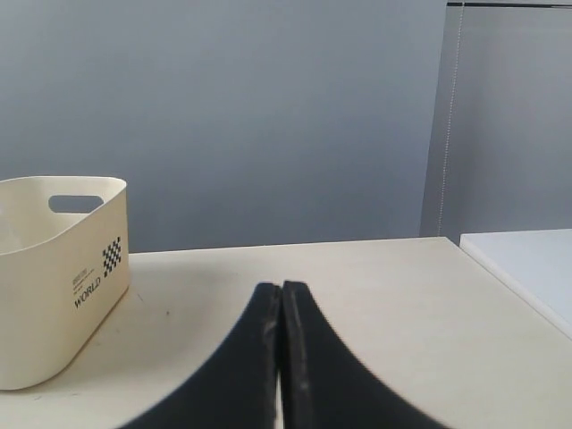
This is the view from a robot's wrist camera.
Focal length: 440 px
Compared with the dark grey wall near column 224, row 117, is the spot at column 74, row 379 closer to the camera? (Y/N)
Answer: Y.
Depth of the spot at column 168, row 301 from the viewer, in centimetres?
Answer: 56.4 cm.
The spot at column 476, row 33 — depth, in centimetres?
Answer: 98.2 cm.
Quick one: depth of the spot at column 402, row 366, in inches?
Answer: 17.3 in.
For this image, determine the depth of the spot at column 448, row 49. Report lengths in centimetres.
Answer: 98.3 cm.
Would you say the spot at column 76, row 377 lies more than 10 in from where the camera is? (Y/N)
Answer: Y.
